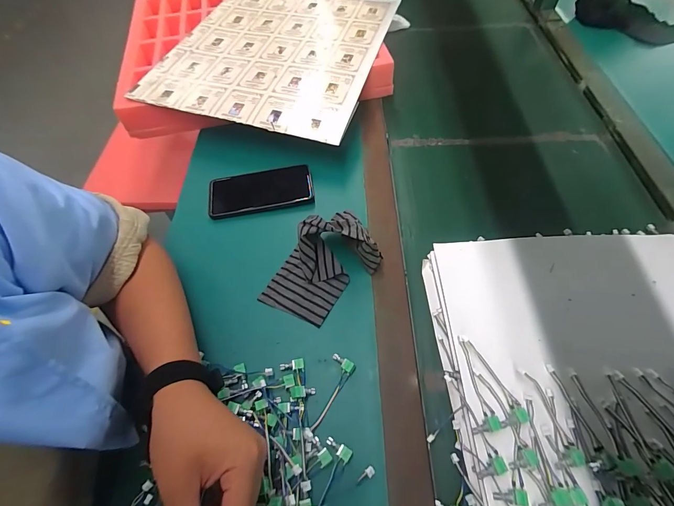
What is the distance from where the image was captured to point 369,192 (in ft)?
1.812

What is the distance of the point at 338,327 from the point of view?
0.432 metres

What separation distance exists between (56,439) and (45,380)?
42 mm

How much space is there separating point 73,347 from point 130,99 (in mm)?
492

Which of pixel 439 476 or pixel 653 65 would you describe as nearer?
pixel 439 476

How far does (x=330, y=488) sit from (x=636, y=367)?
1.110 ft

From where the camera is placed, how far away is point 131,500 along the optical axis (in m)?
0.338

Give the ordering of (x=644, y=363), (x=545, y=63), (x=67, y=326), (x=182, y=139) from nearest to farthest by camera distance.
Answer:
(x=67, y=326) < (x=644, y=363) < (x=545, y=63) < (x=182, y=139)

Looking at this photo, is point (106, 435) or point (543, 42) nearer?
point (106, 435)

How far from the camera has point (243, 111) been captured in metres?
0.567

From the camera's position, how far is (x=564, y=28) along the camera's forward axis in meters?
0.820

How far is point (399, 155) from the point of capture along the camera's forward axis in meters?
0.621

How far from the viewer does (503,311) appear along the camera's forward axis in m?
0.397

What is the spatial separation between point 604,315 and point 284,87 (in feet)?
1.892

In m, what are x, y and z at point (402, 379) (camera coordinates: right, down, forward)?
(0.077, 0.148, 0.399)

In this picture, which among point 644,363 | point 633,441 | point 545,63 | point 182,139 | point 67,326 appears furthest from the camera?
point 182,139

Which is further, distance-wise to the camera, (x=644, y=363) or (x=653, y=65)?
(x=653, y=65)

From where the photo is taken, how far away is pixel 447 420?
0.381 m

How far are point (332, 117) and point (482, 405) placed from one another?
46.2 centimetres

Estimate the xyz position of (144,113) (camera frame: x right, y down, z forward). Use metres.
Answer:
(-0.336, -0.243, 0.594)

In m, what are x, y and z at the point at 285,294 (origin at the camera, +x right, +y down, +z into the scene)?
(-0.068, 0.056, 0.455)

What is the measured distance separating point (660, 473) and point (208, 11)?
1.046 metres

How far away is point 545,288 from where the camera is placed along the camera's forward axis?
0.407 m
